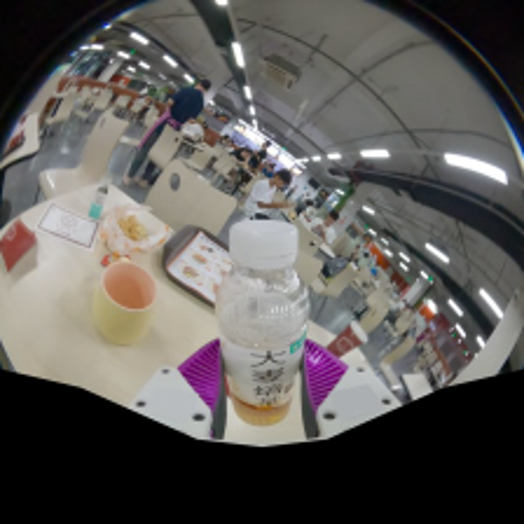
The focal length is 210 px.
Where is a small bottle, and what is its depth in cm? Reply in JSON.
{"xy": [263, 307], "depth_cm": 9.6}
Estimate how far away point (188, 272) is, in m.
0.466
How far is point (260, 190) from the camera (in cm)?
253.5
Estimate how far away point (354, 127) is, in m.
3.979
